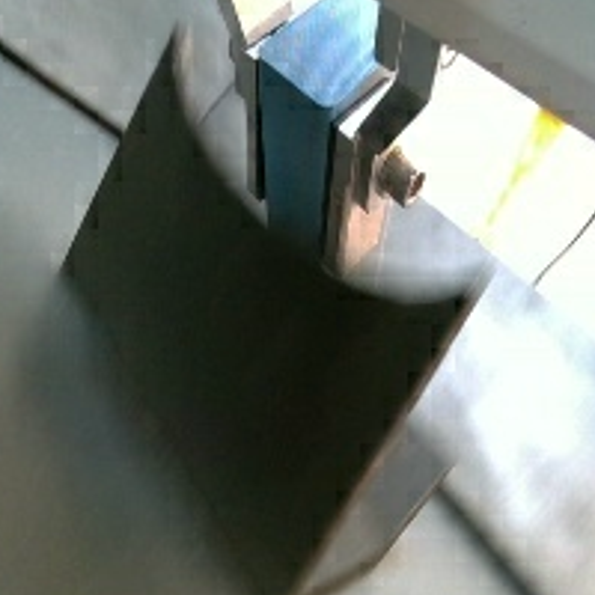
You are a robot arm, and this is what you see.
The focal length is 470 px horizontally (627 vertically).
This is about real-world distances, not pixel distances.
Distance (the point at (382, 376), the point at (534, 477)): 10.3 inches
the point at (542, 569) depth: 10.9 inches
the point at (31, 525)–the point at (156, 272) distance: 2.8 inches
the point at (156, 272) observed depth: 5.6 inches
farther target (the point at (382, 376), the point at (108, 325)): the point at (108, 325)
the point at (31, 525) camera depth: 3.2 inches
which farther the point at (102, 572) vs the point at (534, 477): the point at (534, 477)
